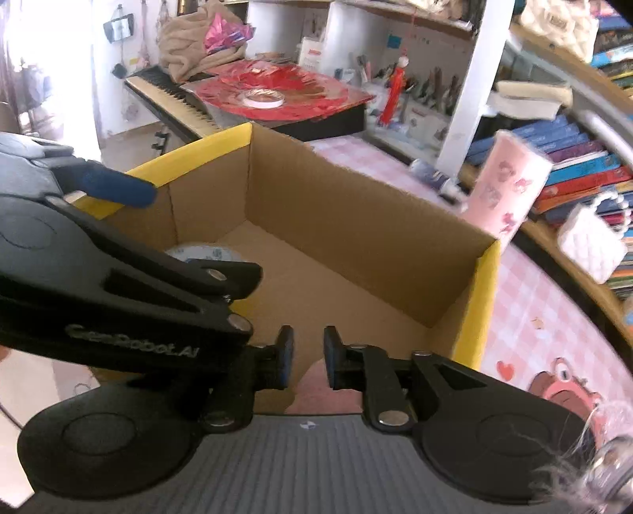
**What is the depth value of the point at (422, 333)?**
261 mm

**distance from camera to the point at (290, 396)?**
211 mm

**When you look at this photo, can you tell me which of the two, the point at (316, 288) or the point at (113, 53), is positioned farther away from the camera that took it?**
The point at (113, 53)

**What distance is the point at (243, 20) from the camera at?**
767 mm

